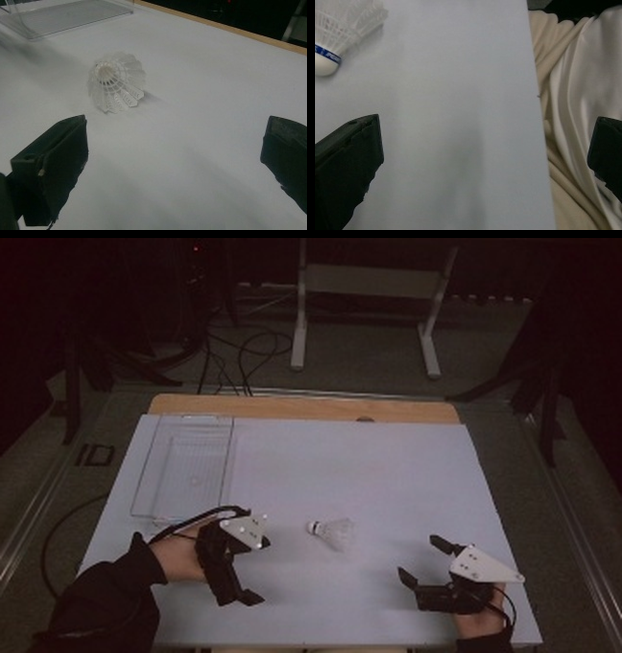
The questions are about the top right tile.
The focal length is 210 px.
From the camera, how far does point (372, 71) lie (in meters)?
0.20

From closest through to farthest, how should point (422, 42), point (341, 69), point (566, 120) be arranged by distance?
point (341, 69), point (422, 42), point (566, 120)

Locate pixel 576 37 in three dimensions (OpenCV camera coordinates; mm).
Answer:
(155, -111, 300)

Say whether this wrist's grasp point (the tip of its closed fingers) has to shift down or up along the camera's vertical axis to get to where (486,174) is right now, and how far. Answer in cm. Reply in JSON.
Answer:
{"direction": "down", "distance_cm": 5.0}

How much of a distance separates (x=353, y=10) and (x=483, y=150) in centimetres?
16.0

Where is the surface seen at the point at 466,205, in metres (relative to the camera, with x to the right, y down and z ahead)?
(-0.002, 0.075, 0.171)

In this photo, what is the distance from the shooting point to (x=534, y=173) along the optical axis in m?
0.19

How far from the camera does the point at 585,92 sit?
25.1cm

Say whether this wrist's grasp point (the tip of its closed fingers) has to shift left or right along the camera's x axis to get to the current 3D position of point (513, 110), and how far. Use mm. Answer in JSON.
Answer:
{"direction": "right", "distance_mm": 36}

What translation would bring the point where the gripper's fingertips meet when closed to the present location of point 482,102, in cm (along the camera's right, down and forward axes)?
(0.5, -1.5, 9.2)

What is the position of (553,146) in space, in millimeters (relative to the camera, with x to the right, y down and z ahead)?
(102, 39, 251)

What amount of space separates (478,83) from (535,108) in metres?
0.06

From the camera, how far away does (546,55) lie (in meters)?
0.30

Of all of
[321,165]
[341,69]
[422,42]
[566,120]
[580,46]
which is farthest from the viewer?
[580,46]

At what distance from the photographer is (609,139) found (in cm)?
7.7

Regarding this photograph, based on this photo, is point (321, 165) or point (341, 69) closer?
point (321, 165)

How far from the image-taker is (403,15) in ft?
0.73

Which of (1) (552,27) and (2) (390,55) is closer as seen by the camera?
(2) (390,55)

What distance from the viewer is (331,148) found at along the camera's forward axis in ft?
0.20

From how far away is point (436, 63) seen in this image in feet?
0.69

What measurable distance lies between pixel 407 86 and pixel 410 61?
0.090 feet

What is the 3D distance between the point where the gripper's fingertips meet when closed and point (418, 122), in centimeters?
9.3

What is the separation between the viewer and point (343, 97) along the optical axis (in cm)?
18.3

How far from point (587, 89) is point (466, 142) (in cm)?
16.6

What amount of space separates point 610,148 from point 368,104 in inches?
7.08

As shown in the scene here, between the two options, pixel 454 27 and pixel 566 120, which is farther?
pixel 566 120

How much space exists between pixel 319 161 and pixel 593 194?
254mm
